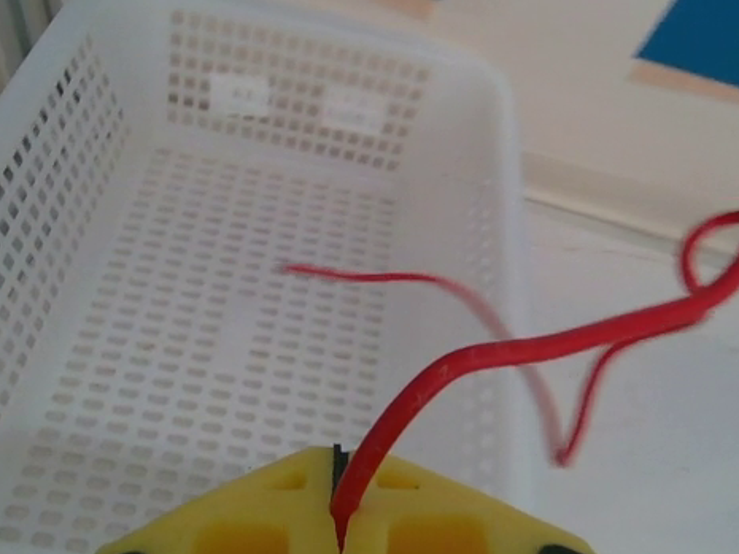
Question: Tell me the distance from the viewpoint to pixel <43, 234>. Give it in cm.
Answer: 31.7 centimetres

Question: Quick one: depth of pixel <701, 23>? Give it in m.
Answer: 0.360 metres

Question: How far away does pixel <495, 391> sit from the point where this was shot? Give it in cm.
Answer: 27.6 centimetres

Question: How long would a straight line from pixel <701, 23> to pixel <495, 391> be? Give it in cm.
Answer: 25.2 centimetres

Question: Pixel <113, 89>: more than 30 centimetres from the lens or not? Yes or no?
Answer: yes

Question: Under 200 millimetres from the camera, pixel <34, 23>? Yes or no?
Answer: no

